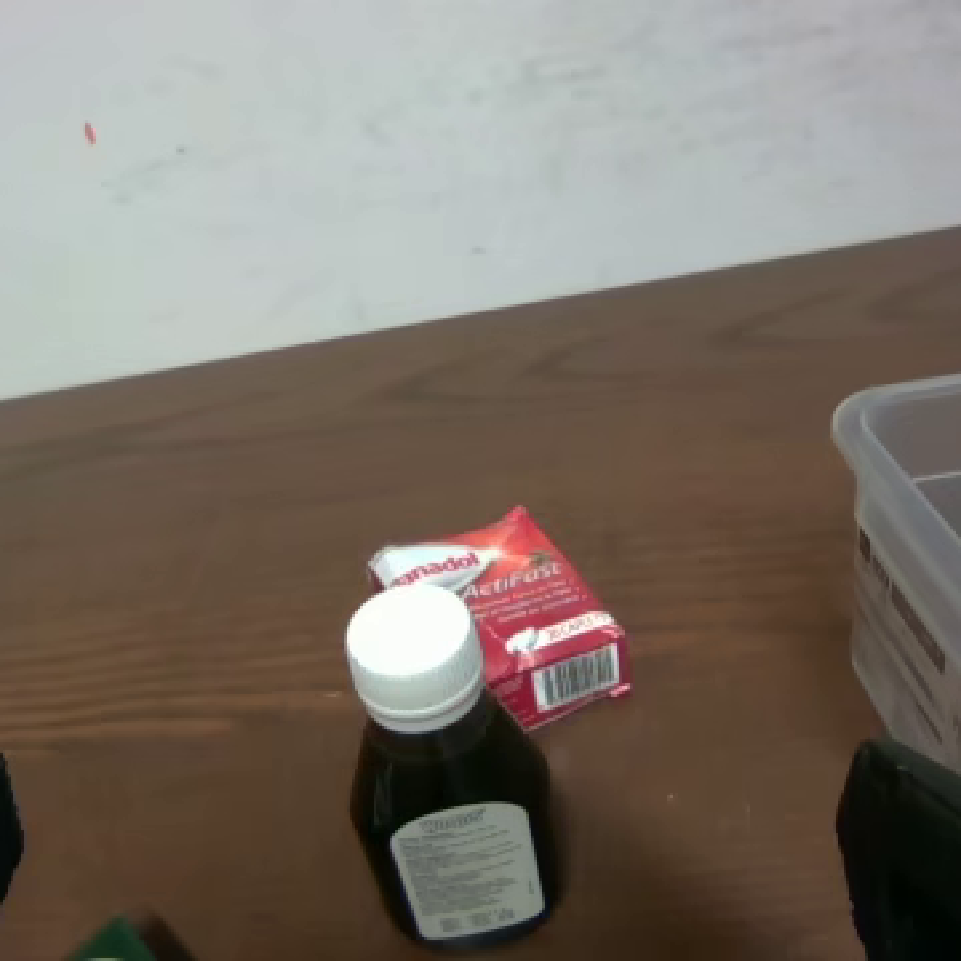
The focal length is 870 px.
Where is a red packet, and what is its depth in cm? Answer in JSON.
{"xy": [551, 636], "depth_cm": 29.4}
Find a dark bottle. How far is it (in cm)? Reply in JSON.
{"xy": [449, 783], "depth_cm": 20.6}
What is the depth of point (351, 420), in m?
0.520
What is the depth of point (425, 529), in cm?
41.3
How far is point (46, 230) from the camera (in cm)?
57.8
